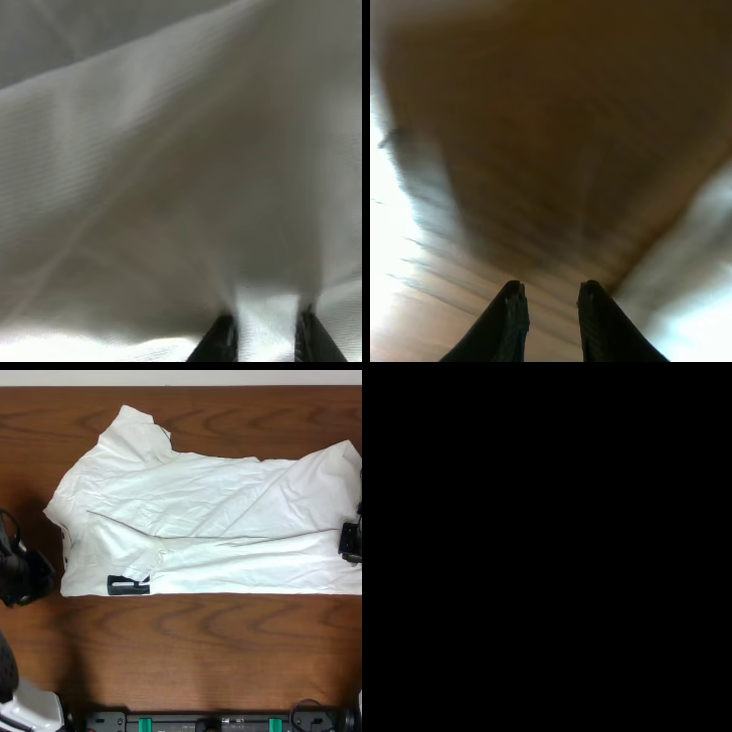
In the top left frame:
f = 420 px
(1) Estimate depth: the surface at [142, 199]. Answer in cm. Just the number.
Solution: 8.2
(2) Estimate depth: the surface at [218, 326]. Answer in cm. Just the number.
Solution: 8.4
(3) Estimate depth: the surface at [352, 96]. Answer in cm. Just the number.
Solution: 7.1
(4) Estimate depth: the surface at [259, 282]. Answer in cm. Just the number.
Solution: 8.8
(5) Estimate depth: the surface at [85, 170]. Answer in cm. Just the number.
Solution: 8.0
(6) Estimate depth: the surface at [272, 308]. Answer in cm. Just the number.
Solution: 9.1
